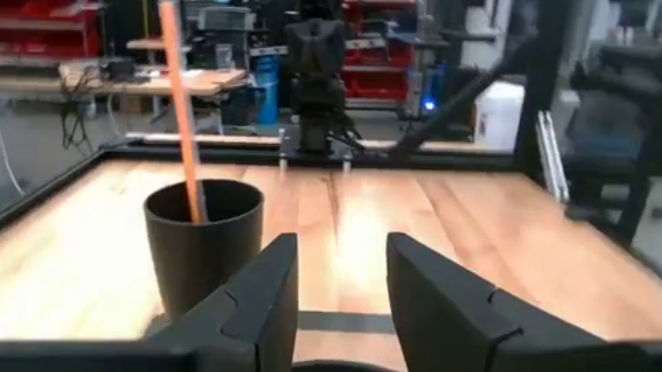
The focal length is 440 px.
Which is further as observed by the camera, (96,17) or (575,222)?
(96,17)

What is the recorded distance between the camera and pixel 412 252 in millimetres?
93

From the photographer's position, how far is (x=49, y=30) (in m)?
4.294

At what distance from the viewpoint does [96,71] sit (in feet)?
6.509

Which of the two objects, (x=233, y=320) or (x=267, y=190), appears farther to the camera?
(x=267, y=190)

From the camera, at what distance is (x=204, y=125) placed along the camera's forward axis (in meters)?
3.075

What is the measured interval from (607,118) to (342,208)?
1.749 ft

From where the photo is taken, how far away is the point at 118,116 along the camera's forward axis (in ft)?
11.292

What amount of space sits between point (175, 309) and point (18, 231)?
0.338 meters

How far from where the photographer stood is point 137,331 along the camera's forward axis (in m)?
0.353

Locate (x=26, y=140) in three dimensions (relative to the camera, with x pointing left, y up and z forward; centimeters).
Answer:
(243.4, 36.6, 337.0)

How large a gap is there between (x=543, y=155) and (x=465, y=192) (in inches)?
6.49

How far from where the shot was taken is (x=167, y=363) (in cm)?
3.5

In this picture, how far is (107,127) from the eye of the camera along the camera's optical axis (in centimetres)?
329.5

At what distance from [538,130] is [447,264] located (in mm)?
750

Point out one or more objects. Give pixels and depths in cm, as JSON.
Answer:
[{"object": "cup", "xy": [203, 237], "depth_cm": 25.4}]

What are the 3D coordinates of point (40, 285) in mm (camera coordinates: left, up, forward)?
(275, -94, 401)

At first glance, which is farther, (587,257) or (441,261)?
(587,257)
